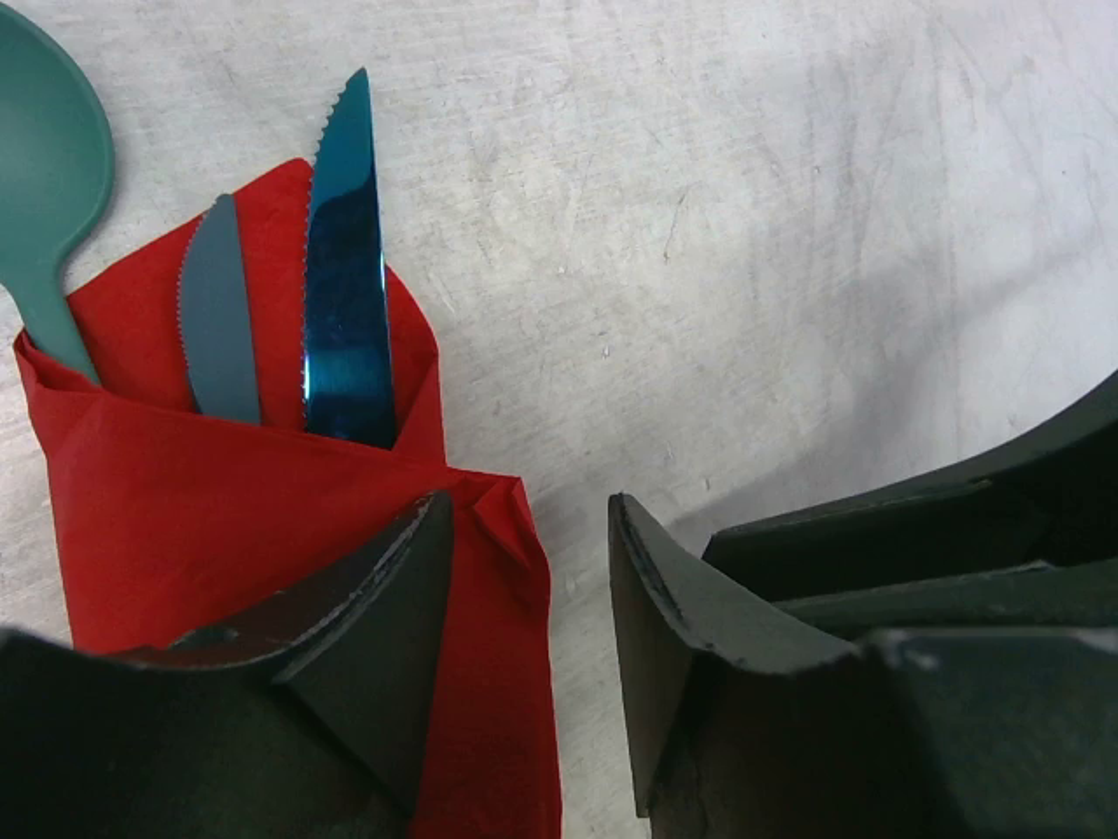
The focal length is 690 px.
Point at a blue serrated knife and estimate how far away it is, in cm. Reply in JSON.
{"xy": [346, 362], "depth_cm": 15.2}
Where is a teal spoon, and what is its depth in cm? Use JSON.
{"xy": [56, 140], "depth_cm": 12.2}
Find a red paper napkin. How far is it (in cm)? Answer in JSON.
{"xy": [187, 514], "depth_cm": 12.3}
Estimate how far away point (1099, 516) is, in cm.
14.5
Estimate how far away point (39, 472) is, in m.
0.128
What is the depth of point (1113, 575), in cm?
10.3
